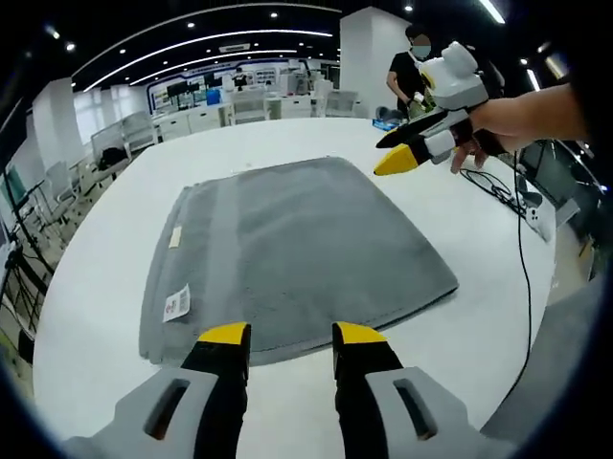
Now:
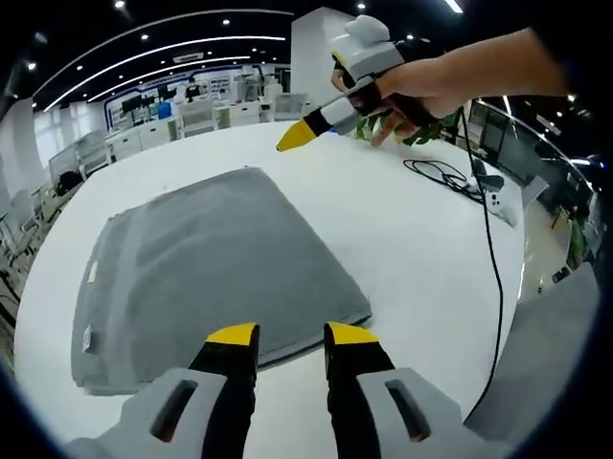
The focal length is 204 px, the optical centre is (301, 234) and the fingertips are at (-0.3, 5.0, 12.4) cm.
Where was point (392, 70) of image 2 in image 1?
[481, 106]
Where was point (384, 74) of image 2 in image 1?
[475, 109]
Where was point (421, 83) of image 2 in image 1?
[505, 123]
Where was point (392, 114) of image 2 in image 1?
[469, 141]
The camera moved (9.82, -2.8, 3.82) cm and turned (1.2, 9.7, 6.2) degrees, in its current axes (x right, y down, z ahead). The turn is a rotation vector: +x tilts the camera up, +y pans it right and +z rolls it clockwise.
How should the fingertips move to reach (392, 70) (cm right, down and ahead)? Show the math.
In image 1: (481, 106)
Lens distortion: too large to triangulate
Estimated depth ≈ 14.3 cm
Right of the camera ≈ 9.4 cm
Down from the camera ≈ -17.0 cm
From the fingertips = (right, down, depth) − fingertips = (9.4, -17.0, 14.3) − (-0.3, 5.0, 12.4) = (9.7, -22.0, 1.9) cm
Between the fingers? no
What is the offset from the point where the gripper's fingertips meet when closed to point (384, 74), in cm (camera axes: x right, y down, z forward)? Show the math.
In image 1: (475, 109)
Lens distortion: too large to triangulate
Estimated depth ≈ 14.9 cm
Right of the camera ≈ 8.7 cm
Down from the camera ≈ -16.7 cm
From the fingertips = (right, down, depth) − fingertips = (8.7, -16.7, 14.9) − (-0.3, 5.0, 12.4) = (9.0, -21.7, 2.5) cm
Between the fingers? no
